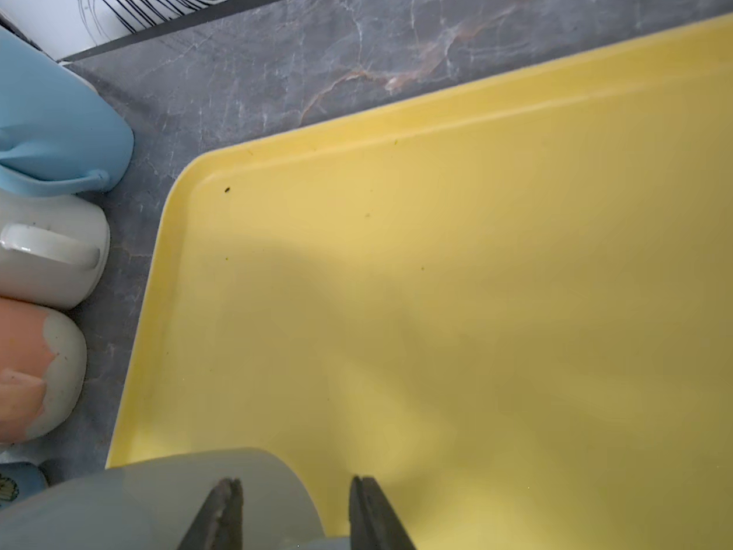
Depth estimate for pixel 522,136, please. Give it in inches.
The camera is 5.7 in from pixel 522,136.
From this vantage point, how far off is pixel 280,226, in inches?
That's 7.4 in.
distance from pixel 634,390 to pixel 358,254, in inches?
Just about 3.7 in.
What's the spatial distance between pixel 522,136 and pixel 280,226, in inches?
Just about 4.2 in.
